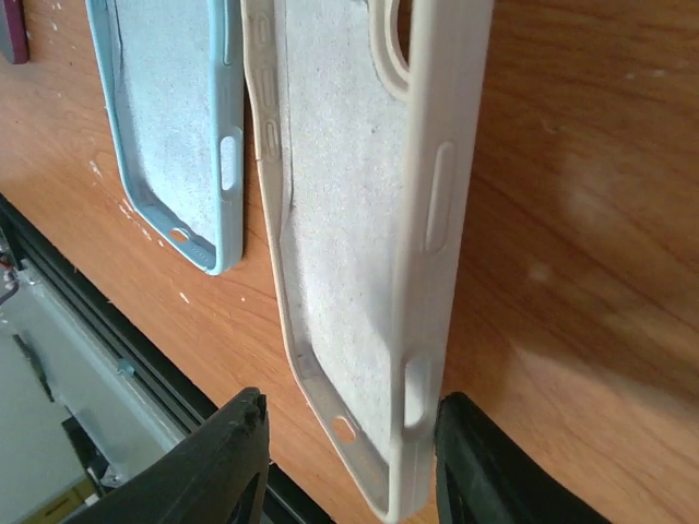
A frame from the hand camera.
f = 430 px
**What's the distance to pixel (631,300) from the camera position?**
3.2 in

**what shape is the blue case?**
it's a rectangle with rounded corners.

**please estimate depth for the beige case located at (350,218)**
4.3 in

**Relative to the camera, is pixel (555,171) nearer than pixel (57,230)?**
yes

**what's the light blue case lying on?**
it's lying on a wooden surface.

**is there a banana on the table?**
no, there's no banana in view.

**Please report the distance between the lens and the empty blue case located at (175,131).**
6.4 in

